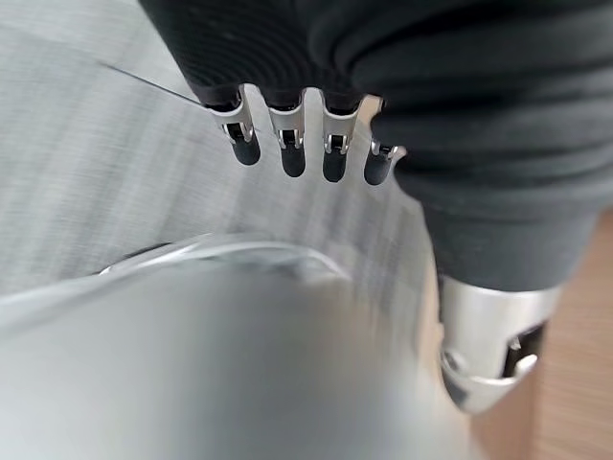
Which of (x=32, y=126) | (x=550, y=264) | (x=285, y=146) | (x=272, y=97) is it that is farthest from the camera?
(x=32, y=126)

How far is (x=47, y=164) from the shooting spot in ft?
1.739

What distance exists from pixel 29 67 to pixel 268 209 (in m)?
0.506

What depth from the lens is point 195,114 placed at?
0.647 meters

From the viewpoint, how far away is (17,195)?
506 mm

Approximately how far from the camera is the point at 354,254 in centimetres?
72.8

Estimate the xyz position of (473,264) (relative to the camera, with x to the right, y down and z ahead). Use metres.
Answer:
(0.034, 0.004, 0.065)

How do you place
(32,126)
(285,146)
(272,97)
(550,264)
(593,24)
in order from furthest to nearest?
(32,126) → (285,146) → (272,97) → (550,264) → (593,24)

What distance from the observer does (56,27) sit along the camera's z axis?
0.577 m

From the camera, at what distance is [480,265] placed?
0.211 ft

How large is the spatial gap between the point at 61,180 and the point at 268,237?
38.0 centimetres

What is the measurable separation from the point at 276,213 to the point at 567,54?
642 mm

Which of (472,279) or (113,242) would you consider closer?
(472,279)

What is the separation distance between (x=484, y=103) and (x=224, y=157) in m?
0.663

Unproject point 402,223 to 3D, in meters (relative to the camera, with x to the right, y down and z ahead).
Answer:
(0.238, -0.064, 0.805)

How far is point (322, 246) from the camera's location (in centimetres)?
69.8

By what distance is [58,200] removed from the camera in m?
0.527

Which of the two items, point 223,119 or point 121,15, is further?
point 121,15

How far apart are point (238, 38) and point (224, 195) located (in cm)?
59.7

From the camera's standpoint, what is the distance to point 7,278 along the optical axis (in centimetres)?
48.0

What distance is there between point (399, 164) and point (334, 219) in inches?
25.91

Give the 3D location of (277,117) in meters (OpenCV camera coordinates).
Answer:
(-0.017, -0.062, 0.143)

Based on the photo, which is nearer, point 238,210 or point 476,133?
point 476,133
